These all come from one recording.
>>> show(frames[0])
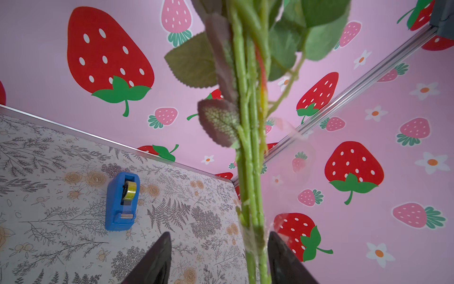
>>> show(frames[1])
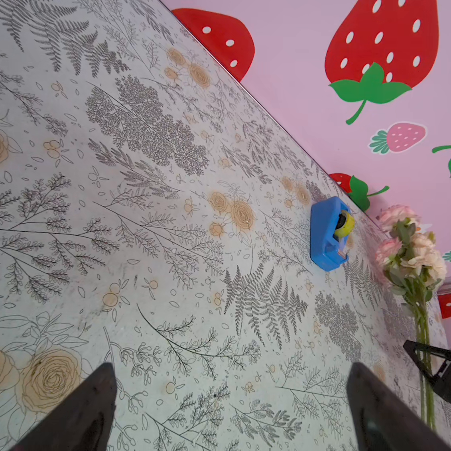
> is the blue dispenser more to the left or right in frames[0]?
left
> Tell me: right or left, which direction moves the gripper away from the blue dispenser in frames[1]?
left
